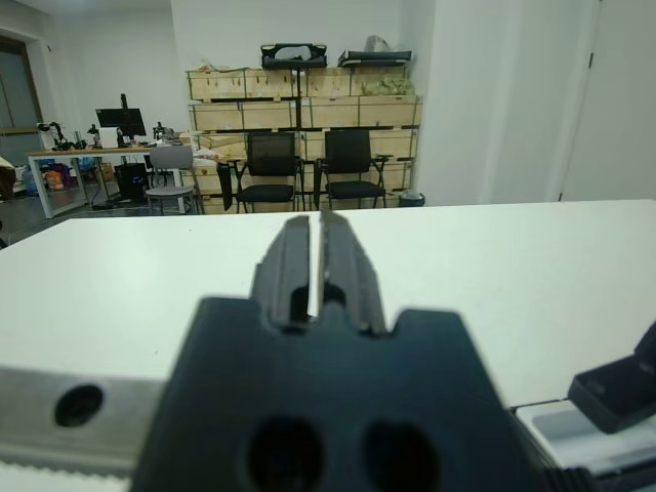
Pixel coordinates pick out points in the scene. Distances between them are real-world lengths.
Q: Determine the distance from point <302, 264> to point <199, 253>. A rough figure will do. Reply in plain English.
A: approx 0.4 m
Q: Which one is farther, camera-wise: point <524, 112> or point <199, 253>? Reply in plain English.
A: Point <524, 112> is the farther one.
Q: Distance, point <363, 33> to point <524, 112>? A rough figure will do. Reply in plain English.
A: Looks like 1.6 m.
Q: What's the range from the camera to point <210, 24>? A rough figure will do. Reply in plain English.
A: Maybe 2.8 m.
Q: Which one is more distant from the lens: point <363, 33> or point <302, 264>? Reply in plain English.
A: Looks like point <363, 33>.
